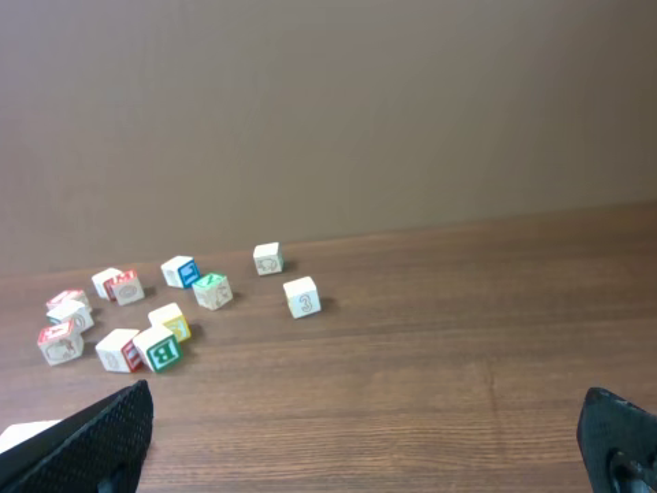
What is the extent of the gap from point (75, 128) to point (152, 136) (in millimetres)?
103

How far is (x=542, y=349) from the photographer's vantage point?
36.4 centimetres

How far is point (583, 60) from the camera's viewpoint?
51.7 cm

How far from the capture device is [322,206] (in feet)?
2.089

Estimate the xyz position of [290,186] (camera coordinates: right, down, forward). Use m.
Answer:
(-0.051, -0.083, 0.629)

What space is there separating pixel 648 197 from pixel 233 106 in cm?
58.1

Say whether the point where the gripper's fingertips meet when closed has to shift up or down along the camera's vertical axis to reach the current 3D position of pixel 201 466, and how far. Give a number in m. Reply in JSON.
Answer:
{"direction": "down", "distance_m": 0.123}

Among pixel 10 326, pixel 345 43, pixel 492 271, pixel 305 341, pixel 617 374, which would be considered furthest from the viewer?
pixel 10 326

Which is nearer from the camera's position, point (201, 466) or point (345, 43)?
point (201, 466)

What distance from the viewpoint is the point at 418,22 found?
20.46 inches

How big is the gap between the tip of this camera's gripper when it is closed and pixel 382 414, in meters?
0.262

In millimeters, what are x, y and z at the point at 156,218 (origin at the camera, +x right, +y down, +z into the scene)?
(-249, -41, 671)

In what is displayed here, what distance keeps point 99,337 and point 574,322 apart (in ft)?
1.636

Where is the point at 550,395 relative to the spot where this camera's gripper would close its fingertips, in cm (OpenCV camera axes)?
(16.0, 7.7, 22.6)

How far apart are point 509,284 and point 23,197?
0.679 m

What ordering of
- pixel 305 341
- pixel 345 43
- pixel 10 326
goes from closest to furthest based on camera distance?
pixel 305 341 → pixel 345 43 → pixel 10 326

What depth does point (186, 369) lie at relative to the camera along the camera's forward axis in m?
0.434

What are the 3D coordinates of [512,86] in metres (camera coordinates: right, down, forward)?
(0.232, -0.201, 0.540)

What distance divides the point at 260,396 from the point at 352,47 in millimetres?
412

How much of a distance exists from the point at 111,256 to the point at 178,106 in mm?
266

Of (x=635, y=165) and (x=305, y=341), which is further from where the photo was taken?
(x=635, y=165)

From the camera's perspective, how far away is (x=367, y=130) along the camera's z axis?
58.4 centimetres

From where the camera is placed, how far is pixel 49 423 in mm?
387

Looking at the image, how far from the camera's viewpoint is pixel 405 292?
48.6 cm

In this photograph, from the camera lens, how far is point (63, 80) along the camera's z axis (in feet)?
1.953

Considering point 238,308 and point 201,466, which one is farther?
point 238,308

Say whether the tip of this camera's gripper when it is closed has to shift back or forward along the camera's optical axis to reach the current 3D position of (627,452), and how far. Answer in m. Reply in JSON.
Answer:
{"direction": "back", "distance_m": 0.021}
